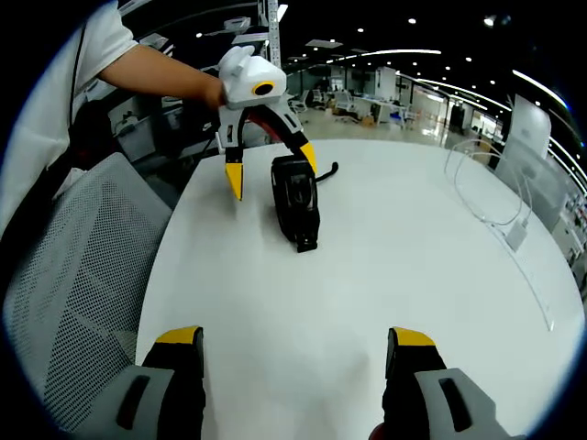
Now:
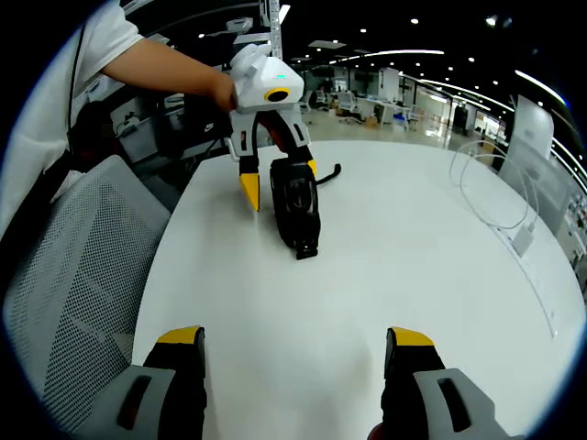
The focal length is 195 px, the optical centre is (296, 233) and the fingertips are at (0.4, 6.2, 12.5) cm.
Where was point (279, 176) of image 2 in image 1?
[280, 172]
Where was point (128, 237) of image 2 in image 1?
[131, 234]
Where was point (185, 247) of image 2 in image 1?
[186, 244]
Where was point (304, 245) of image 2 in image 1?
[305, 238]
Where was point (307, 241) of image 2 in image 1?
[307, 235]
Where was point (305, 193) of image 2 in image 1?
[306, 189]
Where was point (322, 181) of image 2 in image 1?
[320, 178]
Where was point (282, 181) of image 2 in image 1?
[283, 177]
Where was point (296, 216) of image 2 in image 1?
[296, 211]
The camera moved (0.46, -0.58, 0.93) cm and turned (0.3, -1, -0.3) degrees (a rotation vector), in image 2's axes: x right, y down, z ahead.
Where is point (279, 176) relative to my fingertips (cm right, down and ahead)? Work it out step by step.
Same point in image 1: (280, 172)
Lens distortion: small
With the camera's turn undone = (280, 172) rotated by (-0.3, 1, 0.3) degrees = (284, 173)
Parallax in x = 284 - 279 = 5 px, too small to triangulate
Estimated depth ≈ 19.4 cm
Right of the camera ≈ -1.7 cm
Down from the camera ≈ -5.9 cm
From the fingertips = (right, down, depth) - fingertips = (-1.7, -5.9, 19.4) - (0.4, 6.2, 12.5) = (-2.1, -12.1, 6.9) cm
Is that point where the fingertips would close? no
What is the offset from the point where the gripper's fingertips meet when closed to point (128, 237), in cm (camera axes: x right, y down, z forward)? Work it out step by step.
Same point in image 1: (131, 234)
Lens distortion: too large to triangulate
Estimated depth ≈ 20.5 cm
Right of the camera ≈ -24.2 cm
Down from the camera ≈ 0.6 cm
From the fingertips = (right, down, depth) - fingertips = (-24.2, 0.6, 20.5) - (0.4, 6.2, 12.5) = (-24.6, -5.6, 8.0) cm
Is that point where the fingertips would close? no
